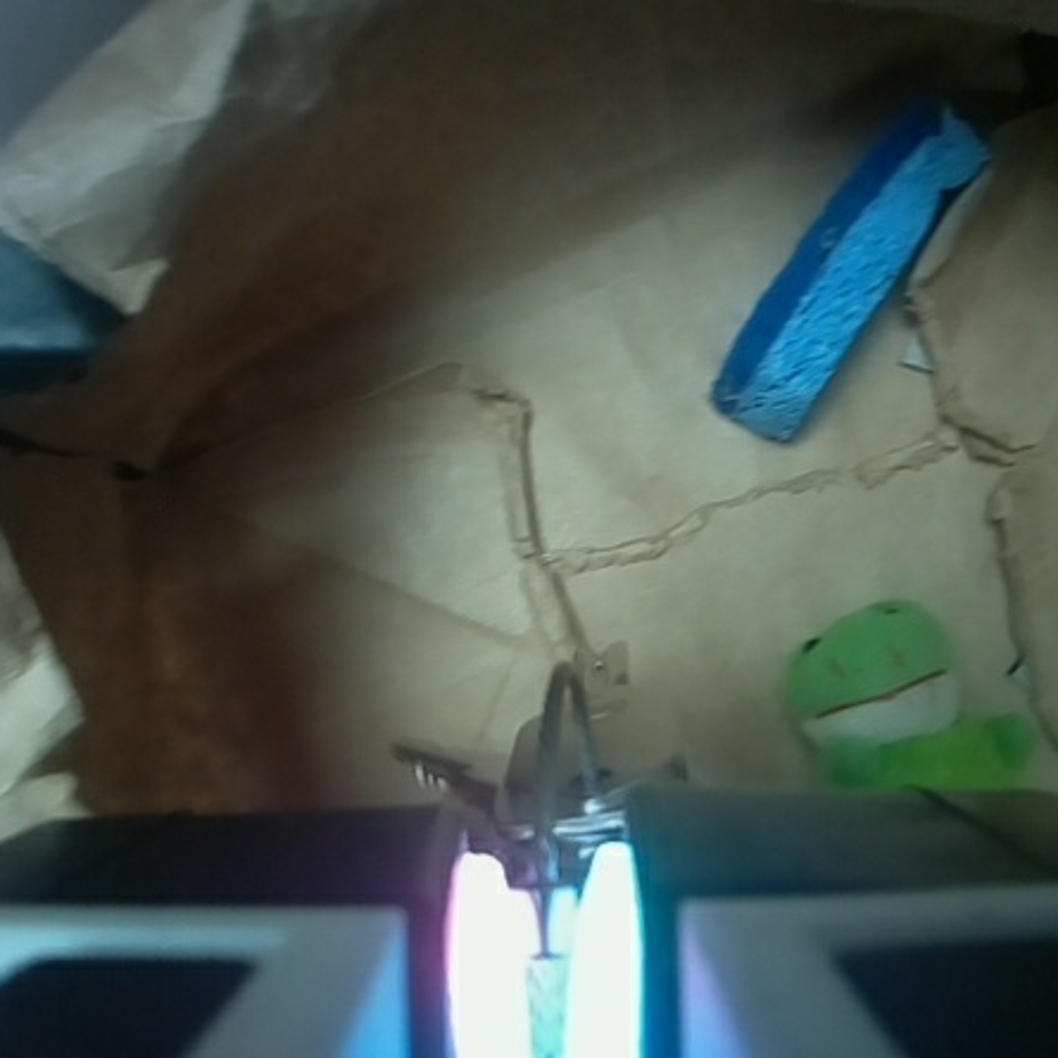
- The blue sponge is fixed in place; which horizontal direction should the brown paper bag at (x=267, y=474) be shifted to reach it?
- Right.
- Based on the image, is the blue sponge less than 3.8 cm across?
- Yes.
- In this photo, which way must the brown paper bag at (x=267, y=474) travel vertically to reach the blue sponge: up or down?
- Up.
